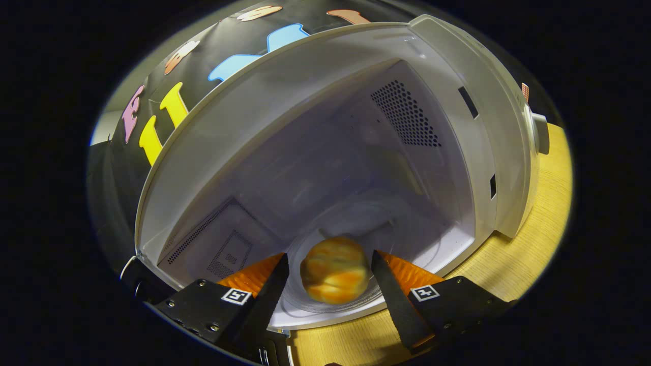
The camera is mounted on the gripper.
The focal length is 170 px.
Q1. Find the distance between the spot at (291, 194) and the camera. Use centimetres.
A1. about 27.2 centimetres

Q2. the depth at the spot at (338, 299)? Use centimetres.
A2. about 10.4 centimetres

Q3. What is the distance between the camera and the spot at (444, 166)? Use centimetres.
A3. about 10.5 centimetres

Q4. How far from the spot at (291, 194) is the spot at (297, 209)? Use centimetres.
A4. about 3.3 centimetres

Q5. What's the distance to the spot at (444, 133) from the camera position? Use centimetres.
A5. about 8.1 centimetres

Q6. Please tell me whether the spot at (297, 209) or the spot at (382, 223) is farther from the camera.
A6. the spot at (297, 209)

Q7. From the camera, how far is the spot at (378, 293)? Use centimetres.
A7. about 12.3 centimetres

